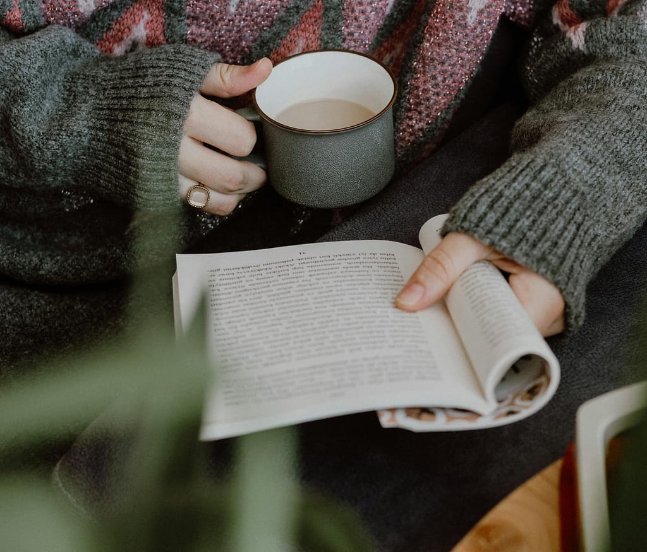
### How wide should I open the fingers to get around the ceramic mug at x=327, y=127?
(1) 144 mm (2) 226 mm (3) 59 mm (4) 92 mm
(4) 92 mm

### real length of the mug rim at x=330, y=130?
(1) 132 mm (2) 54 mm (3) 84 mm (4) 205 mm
(3) 84 mm

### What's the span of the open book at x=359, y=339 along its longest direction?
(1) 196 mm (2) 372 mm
(1) 196 mm

